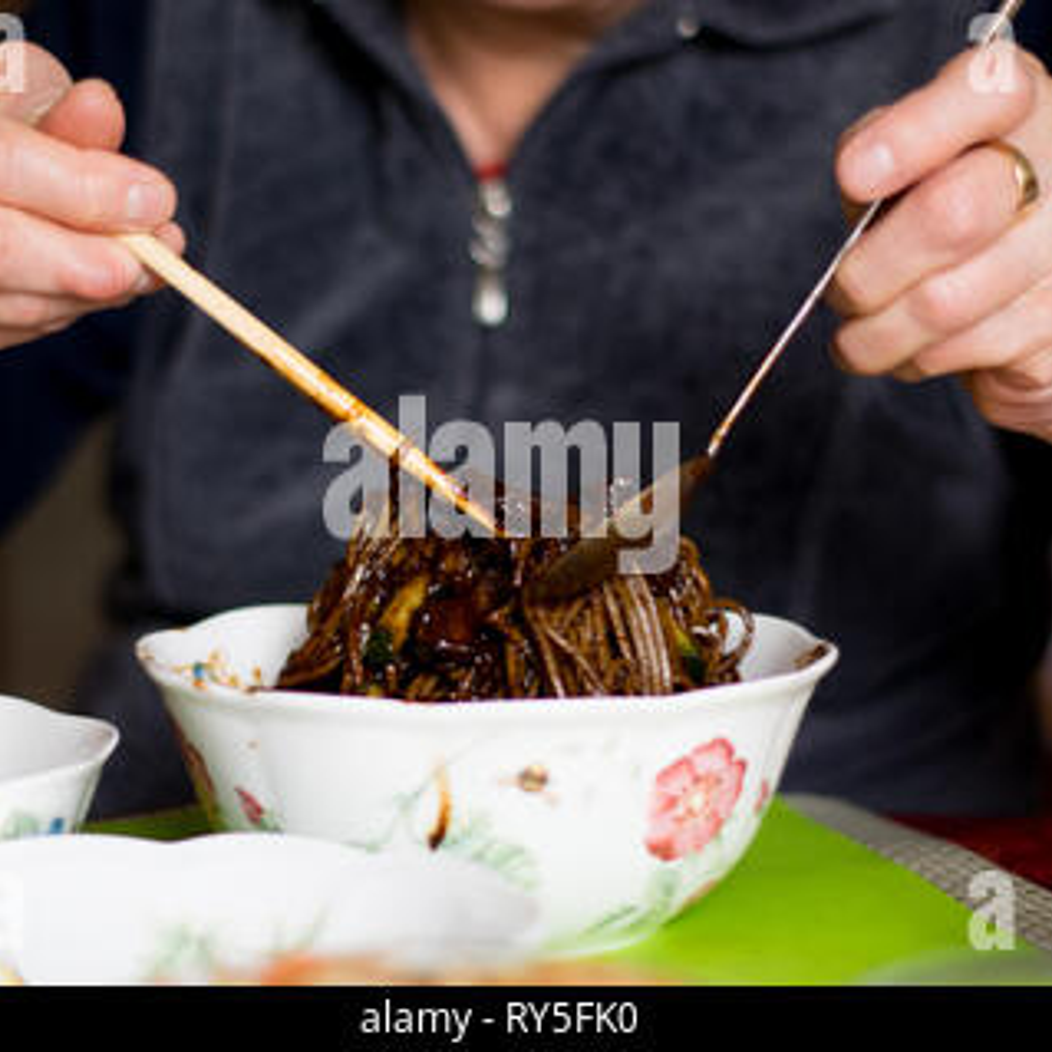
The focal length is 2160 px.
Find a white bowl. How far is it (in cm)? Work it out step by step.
Pixel: (496, 773)
Edge pixels: (179, 733), (766, 799)
Size in the image = √((766 − 179)² + (799 − 733)²) = 591 px
Real size ≈ 13.2 cm
Depth = focal length × real size / size in the image = 2160 × 13.2 / 591 = 48.2 cm
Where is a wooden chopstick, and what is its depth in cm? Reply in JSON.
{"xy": [212, 298], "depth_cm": 52.6}
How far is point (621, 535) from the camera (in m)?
0.524
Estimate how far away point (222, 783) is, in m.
0.506
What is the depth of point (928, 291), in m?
0.536
